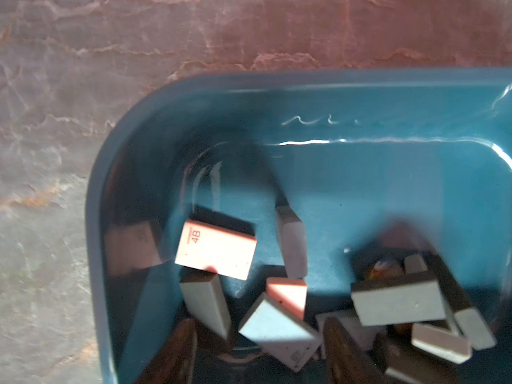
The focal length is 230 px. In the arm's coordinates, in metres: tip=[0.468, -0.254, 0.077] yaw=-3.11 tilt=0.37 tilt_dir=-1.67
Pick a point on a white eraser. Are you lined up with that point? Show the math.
White eraser: pixel (283, 335)
Spot straight below the gripper: (254, 270)
Offset right in the image: about 0.016 m
Offset up in the image: about -0.031 m
Image right, in the arm's axes = (cos(yaw), sin(yaw)) = (cos(-3.11), sin(-3.11)) = (-1.000, -0.032)
Image up, in the arm's axes = (-sin(yaw), cos(yaw)) = (0.032, -1.000)
Move = offset right * image right + offset up * image up = 0.016 * (-1.000, -0.032) + (-0.031) * (0.032, -1.000) = (-0.017, 0.030) m
Goal = tip + move = (0.468, -0.254) + (-0.017, 0.030) = (0.451, -0.224) m
Distance to move = sqrt((-0.017)^2 + 0.030^2) = 0.034 m
Lined up (within 0.02 m)? 0.034 >= 0.02, so no
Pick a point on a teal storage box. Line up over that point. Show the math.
Teal storage box: pixel (459, 154)
Spot straight below the gripper: (254, 270)
Offset right in the image: about 0.128 m
Offset up in the image: about 0.070 m
Image right, in the arm's axes = (cos(yaw), sin(yaw)) = (cos(-3.11), sin(-3.11)) = (-1.000, -0.032)
Image up, in the arm's axes = (-sin(yaw), cos(yaw)) = (0.032, -1.000)
Move = offset right * image right + offset up * image up = 0.128 * (-1.000, -0.032) + 0.070 * (0.032, -1.000) = (-0.126, -0.074) m
Goal = tip + move = (0.468, -0.254) + (-0.126, -0.074) = (0.342, -0.328) m
Distance to move = sqrt((-0.126)^2 + (-0.074)^2) = 0.146 m
Lined up before the move (within 0.02 m)? 0.146 >= 0.02, so no
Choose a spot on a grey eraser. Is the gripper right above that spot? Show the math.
Grey eraser: pixel (404, 299)
Spot straight below the gripper: (254, 270)
Offset right in the image: about 0.081 m
Offset up in the image: about -0.006 m
Image right, in the arm's axes = (cos(yaw), sin(yaw)) = (cos(-3.11), sin(-3.11)) = (-1.000, -0.032)
Image up, in the arm's axes = (-sin(yaw), cos(yaw)) = (0.032, -1.000)
Move = offset right * image right + offset up * image up = 0.081 * (-1.000, -0.032) + (-0.006) * (0.032, -1.000) = (-0.081, 0.003) m
Goal = tip + move = (0.468, -0.254) + (-0.081, 0.003) = (0.387, -0.251) m
Distance to move = sqrt((-0.081)^2 + 0.003^2) = 0.081 m
Lined up (within 0.02 m)? 0.081 >= 0.02, so no
